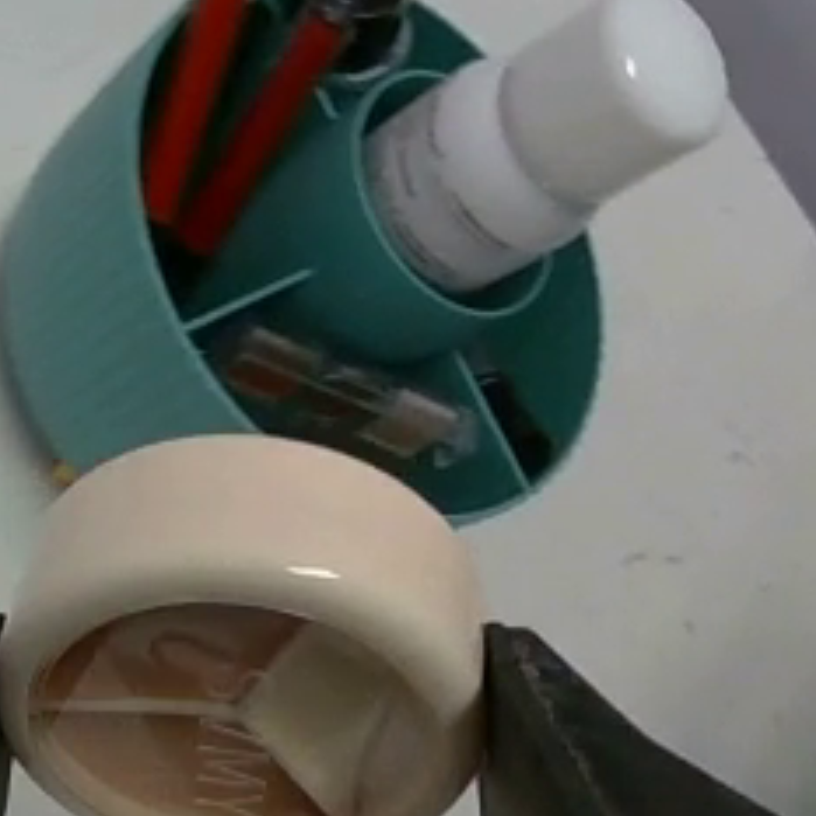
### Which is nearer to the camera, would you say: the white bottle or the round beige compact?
Should be the round beige compact.

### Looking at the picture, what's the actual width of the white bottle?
Somewhere near 3.6 cm.

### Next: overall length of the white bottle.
That's around 7.7 cm.

